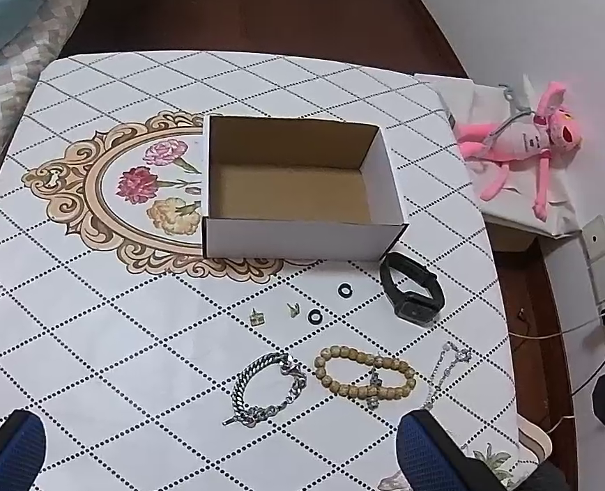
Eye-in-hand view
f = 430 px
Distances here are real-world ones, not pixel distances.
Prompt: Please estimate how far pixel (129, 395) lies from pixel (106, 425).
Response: 3.3 cm

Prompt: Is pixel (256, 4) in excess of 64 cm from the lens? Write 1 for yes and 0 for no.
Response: 1

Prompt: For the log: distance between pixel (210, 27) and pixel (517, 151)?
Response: 101.6 cm

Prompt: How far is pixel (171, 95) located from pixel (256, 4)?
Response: 115.6 cm

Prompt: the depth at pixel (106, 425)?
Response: 30.1 cm

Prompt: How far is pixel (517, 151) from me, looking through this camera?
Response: 89.3 cm

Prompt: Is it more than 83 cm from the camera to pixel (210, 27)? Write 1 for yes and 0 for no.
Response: 1

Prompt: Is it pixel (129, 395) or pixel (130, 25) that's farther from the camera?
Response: Pixel (130, 25)

